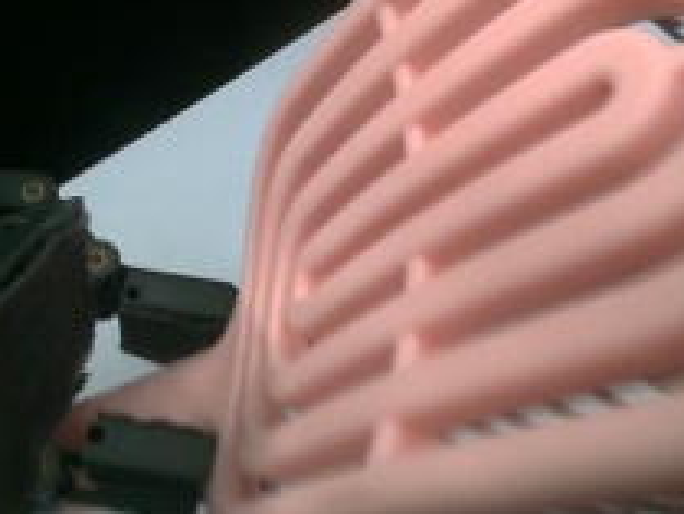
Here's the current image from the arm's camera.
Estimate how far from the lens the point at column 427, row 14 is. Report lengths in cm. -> About 6.9 cm.
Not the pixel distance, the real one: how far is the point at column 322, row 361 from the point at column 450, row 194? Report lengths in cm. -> About 2.8 cm.
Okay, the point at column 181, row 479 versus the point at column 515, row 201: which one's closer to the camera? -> The point at column 515, row 201.
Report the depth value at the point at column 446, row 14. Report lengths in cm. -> About 6.6 cm.
